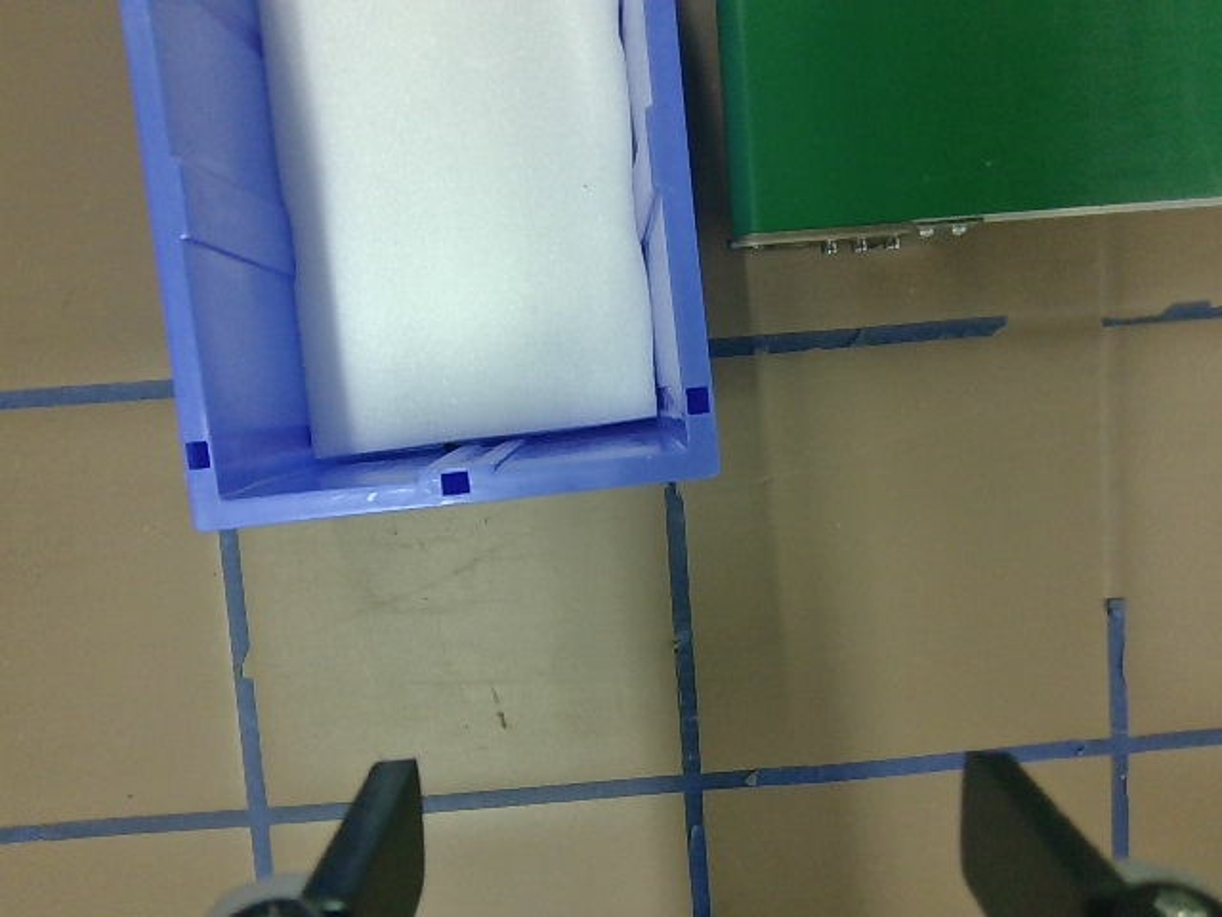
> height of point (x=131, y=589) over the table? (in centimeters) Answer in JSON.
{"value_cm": 0.0}
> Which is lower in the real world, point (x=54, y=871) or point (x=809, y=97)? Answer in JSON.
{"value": "point (x=54, y=871)"}
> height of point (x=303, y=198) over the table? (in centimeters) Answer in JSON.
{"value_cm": 3.6}
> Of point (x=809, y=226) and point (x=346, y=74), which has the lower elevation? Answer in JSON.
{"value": "point (x=346, y=74)"}
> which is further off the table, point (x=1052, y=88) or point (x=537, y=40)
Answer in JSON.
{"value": "point (x=1052, y=88)"}
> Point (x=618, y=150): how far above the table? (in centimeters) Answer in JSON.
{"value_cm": 3.4}
